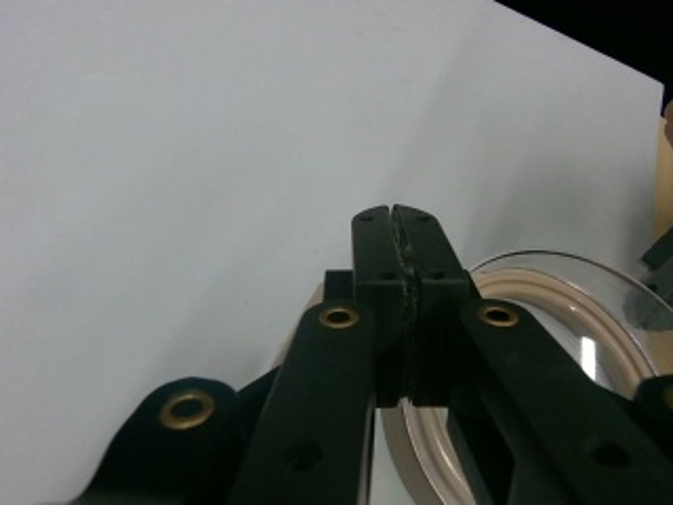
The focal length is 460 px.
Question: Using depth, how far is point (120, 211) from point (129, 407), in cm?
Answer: 9 cm

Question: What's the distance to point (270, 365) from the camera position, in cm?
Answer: 20 cm

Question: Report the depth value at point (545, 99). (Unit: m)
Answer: 0.34 m

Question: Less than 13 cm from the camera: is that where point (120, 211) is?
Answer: no

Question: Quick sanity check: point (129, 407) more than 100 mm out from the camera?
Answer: yes

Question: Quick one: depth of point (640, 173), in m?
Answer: 0.32 m

